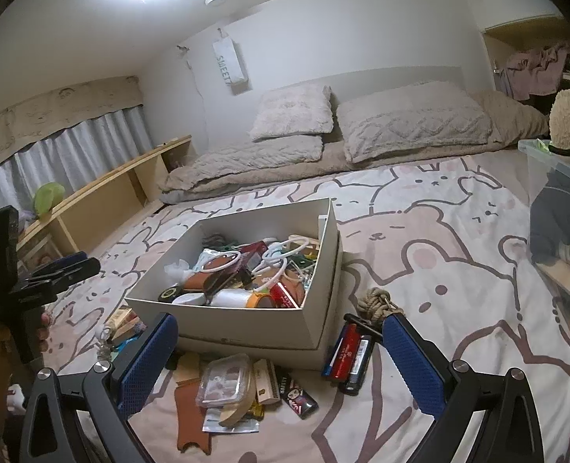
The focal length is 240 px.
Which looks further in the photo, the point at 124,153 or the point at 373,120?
the point at 124,153

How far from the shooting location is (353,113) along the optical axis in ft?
3.201

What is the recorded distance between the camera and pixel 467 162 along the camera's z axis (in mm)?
624

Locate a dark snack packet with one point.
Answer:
(299, 400)

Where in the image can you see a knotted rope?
(376, 302)

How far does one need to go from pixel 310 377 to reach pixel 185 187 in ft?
3.509

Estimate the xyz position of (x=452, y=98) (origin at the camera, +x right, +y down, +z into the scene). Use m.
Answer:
(0.731, -0.593, 0.751)

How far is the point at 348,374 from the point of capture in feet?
0.784

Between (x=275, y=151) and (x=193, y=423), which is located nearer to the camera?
(x=193, y=423)

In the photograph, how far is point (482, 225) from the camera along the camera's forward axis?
1.249 ft

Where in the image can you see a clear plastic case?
(227, 381)

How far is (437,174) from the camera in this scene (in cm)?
63.8

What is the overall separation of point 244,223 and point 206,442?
1.340ft

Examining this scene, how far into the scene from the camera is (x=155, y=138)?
4.926 feet

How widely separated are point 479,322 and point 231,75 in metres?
1.416

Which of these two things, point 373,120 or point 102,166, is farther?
point 102,166

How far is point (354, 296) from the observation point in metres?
0.355

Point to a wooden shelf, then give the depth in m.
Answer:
(115, 195), 1.128 m

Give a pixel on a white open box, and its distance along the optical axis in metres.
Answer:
(240, 320), 0.248 metres

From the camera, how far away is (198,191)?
1.087m

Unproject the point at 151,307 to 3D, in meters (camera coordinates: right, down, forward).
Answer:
(-0.195, 0.109, 0.302)

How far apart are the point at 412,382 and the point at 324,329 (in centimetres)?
20.7
